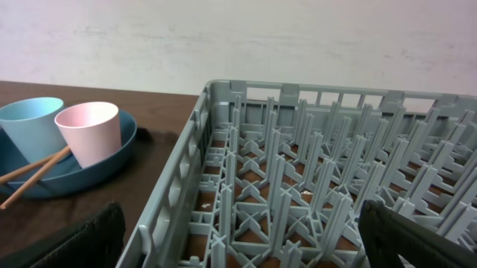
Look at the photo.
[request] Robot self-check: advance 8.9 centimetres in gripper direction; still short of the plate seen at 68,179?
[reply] Yep
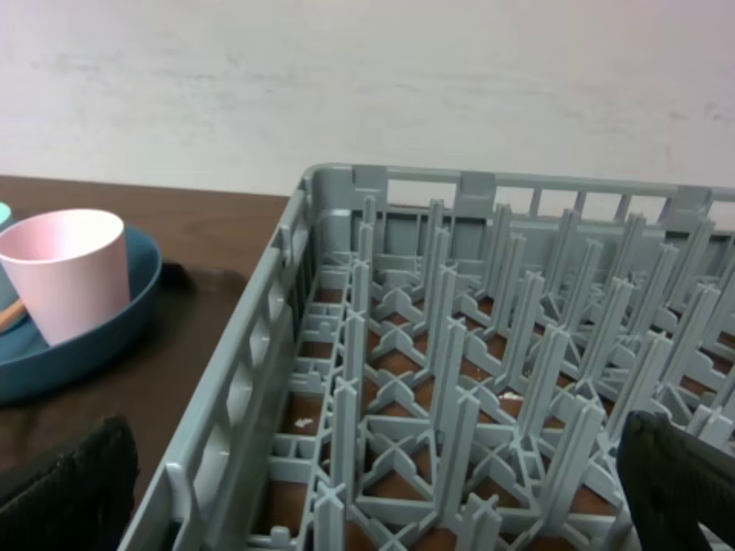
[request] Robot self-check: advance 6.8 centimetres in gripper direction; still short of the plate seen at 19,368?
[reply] Yep
